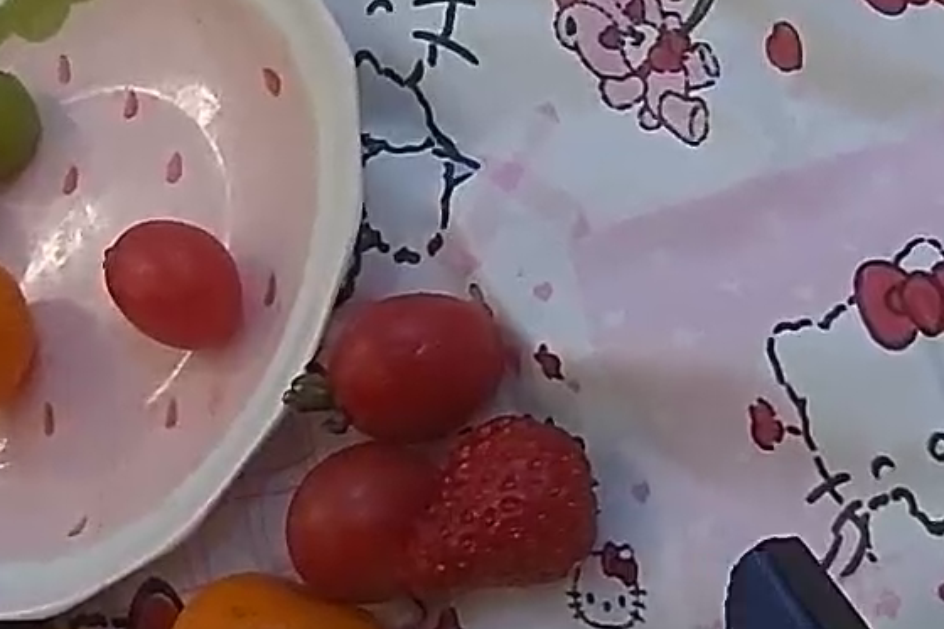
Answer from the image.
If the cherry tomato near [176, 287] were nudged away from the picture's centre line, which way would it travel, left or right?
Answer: left
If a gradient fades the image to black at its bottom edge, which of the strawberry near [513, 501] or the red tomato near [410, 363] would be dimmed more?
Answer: the strawberry
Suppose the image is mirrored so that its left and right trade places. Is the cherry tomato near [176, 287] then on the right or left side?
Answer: right
